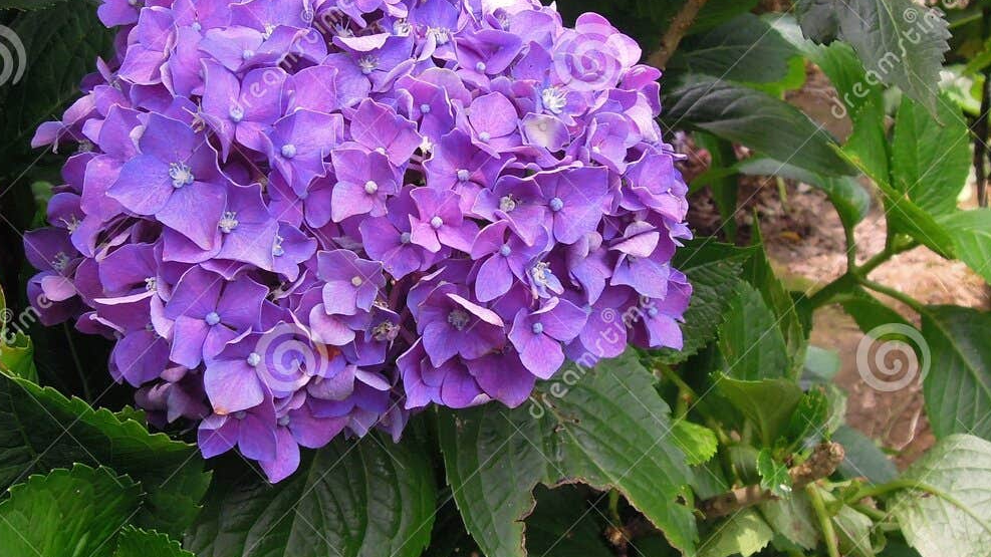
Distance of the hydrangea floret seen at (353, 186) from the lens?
The camera is 45.6cm from the hydrangea floret seen at (353, 186).
